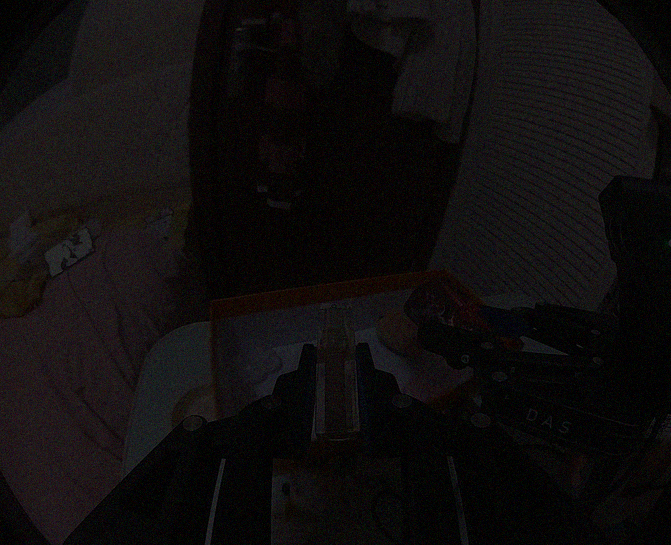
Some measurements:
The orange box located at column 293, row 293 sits two hundred seven millimetres from the camera.
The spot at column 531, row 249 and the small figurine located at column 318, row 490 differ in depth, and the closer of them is the small figurine located at column 318, row 490.
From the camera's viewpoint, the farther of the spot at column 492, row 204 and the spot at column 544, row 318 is the spot at column 492, row 204.
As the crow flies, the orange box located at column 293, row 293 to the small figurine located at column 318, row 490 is one hundred forty-seven millimetres.
